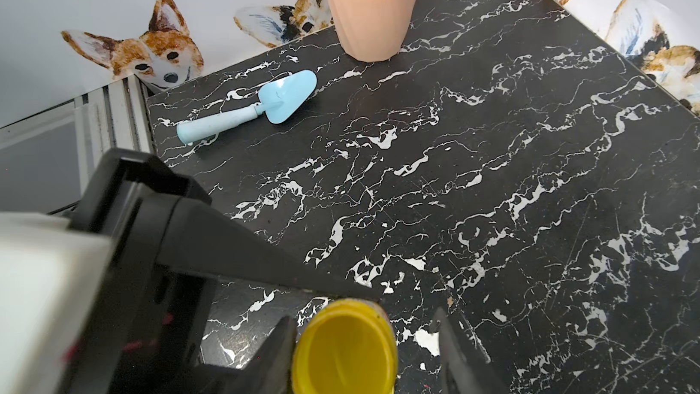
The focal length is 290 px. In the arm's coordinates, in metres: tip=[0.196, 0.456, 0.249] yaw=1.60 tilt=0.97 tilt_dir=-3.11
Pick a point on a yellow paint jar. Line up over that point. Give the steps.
Yellow paint jar: at (342, 331)
Where the gripper would land: (371, 331)
Gap right in the picture ≈ -0.008 m
Gap up in the picture ≈ -0.001 m
Picture right, in the arm's axes = (cos(yaw), sin(yaw)) = (cos(1.60), sin(1.60)) = (-0.029, 1.000)
Picture up, in the arm's axes = (-sin(yaw), cos(yaw)) = (-1.000, -0.029)
Move = gap right × picture right + gap up × picture up = -0.008 × (-0.029, 1.000) + (-0.001) × (-1.000, -0.029) = (0.001, -0.008) m
Target = tip + move = (0.196, 0.456) + (0.001, -0.008) = (0.197, 0.448) m
Distance to move = √(0.001² + (-0.008)²) = 0.008 m
Lined up before the move (within 0.02 m)? 0.008 < 0.02, so yes
